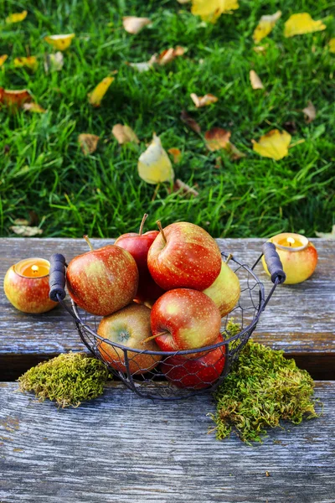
**Question:** The wire basket seen at [176, 363] — how wide is it in reality? Answer in a sentence.
**Answer:** The wire basket seen at [176, 363] measures 17.7 cm across.

**Question:** The pile of apple — how wide is it in reality? Answer in a sentence.
**Answer:** The pile of apple measures 19.2 cm across.

**Question:** The green moss clump seen at [261, 393] — how wide is it in reality? Answer in a sentence.
**Answer:** The green moss clump seen at [261, 393] measures 10.9 cm across.

**Question:** At what distance from the camera does the wire basket seen at [176, 363] appear? Answer in a sentence.
**Answer:** The camera depth at the wire basket seen at [176, 363] is 89.4 cm.

**Question:** Depth reading at the green moss clump seen at [261, 393]? Answer in a sentence.
**Answer:** The camera is separated from the green moss clump seen at [261, 393] by 90.1 cm.

